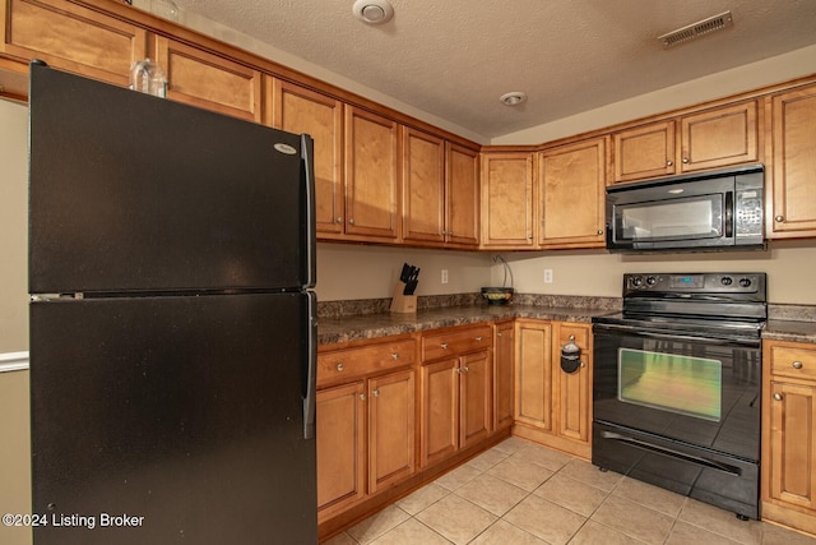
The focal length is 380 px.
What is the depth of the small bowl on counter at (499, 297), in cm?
320.7
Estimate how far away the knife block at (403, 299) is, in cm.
258.0
